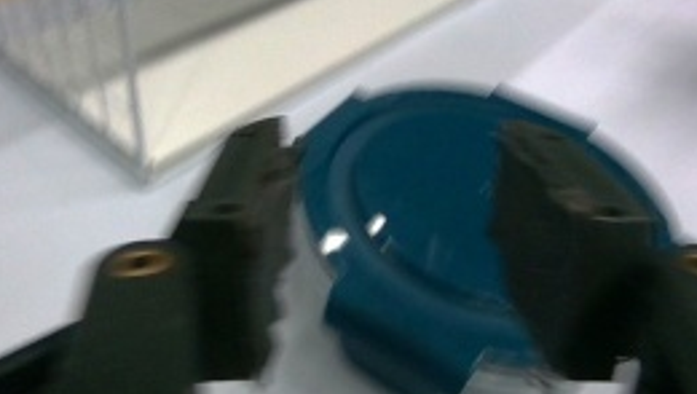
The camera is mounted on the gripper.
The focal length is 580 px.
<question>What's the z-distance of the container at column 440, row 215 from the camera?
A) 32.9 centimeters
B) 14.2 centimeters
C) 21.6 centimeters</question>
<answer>C</answer>
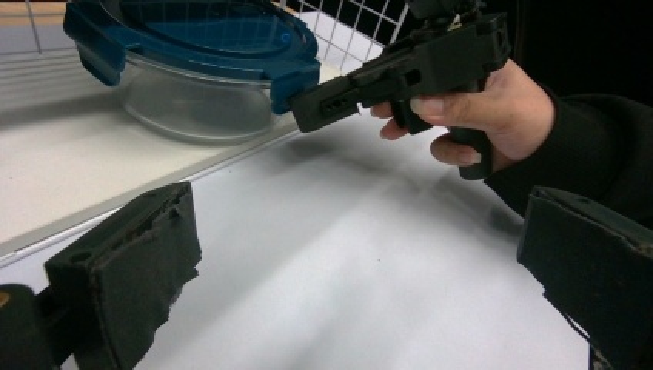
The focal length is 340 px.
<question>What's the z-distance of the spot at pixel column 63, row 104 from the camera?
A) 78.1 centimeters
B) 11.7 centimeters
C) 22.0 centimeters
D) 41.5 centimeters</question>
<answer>C</answer>
